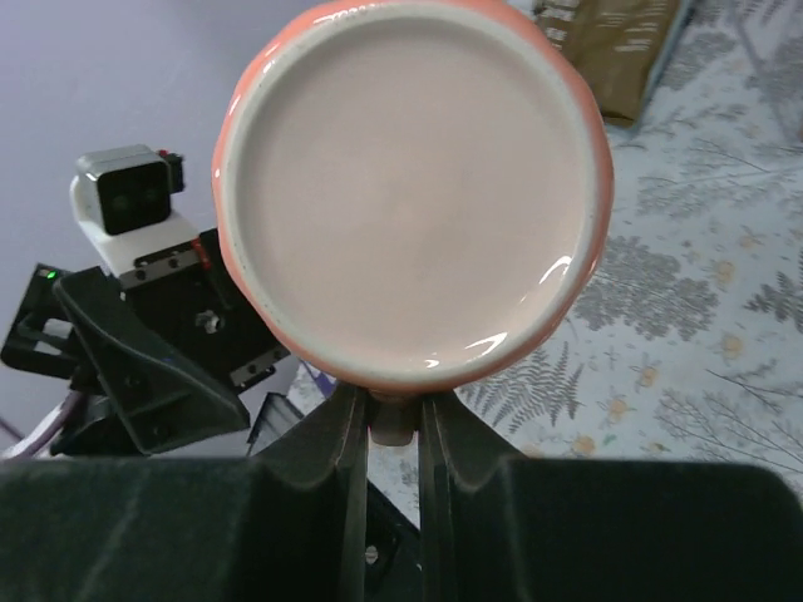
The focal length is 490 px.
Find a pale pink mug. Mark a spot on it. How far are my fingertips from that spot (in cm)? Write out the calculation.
Where the fingertips would meet: pixel (397, 370), depth ~ 14.9 cm
Pale pink mug: pixel (414, 169), depth ~ 8.7 cm
Forward = object depth - fingertip depth = 8.7 - 14.9 = -6.2 cm
Right of the fingertips ~ 0.4 cm
Down from the fingertips ~ -4.3 cm
Distance = sqrt(forward**2 + right**2 + down**2) = sqrt((-6.2)**2 + 0.4**2 + (-4.3)**2) = 7.6 cm
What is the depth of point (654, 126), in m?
0.455
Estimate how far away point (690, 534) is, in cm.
3.1
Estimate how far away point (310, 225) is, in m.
0.090
